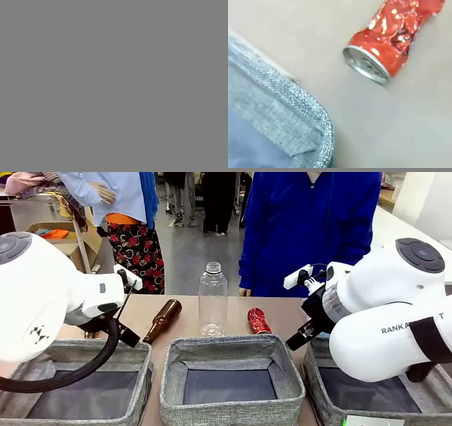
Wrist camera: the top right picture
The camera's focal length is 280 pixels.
dist the red can near (x=394, y=23) to the point at (x=392, y=53)?

About 0.033 m.

What depth does the camera see the red can near (x=394, y=23) at?

About 0.246 m.

Which has the larger depth value, the point at (x=380, y=83) or the point at (x=392, y=53)?

The point at (x=380, y=83).

How far back from the lens is the point at (x=273, y=160)?

About 0.244 m.

Taking 0.15 m as the threshold, is the point at (x=229, y=137) beyond it from the camera? Write 1 for yes and 0 for no.

1

Find the depth of the point at (x=420, y=138).

About 0.257 m.

How far is the point at (x=333, y=167) from me, looking through this camera?

About 0.246 m.

